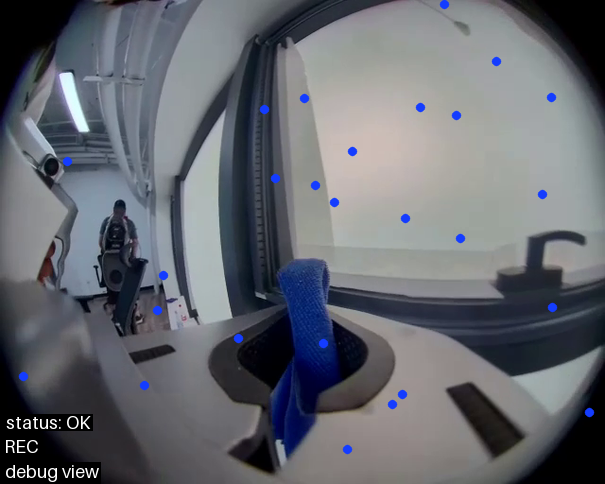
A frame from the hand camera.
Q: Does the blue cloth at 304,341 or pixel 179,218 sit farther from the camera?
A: pixel 179,218
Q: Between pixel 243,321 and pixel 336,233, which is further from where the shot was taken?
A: pixel 336,233
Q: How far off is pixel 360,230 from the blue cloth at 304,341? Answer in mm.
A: 188 mm
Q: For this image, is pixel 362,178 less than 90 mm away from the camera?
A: no
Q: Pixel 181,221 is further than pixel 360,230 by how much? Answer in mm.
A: 1154 mm
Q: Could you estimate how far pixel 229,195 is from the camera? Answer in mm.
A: 245 mm
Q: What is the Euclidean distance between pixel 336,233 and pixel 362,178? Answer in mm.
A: 101 mm
